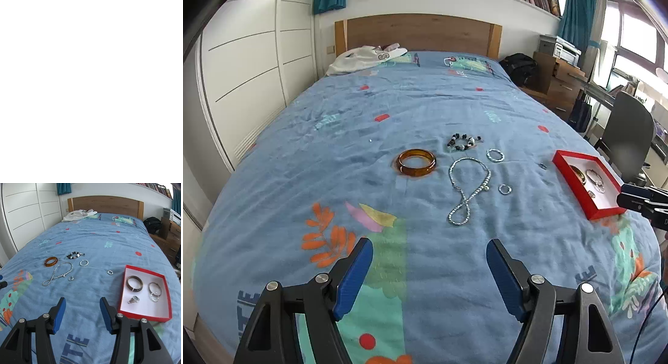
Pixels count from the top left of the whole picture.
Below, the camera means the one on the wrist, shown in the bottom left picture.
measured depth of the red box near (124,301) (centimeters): 26
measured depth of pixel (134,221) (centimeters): 102
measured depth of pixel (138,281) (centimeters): 31
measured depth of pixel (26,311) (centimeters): 23
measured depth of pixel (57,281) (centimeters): 33
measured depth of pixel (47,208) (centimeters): 116
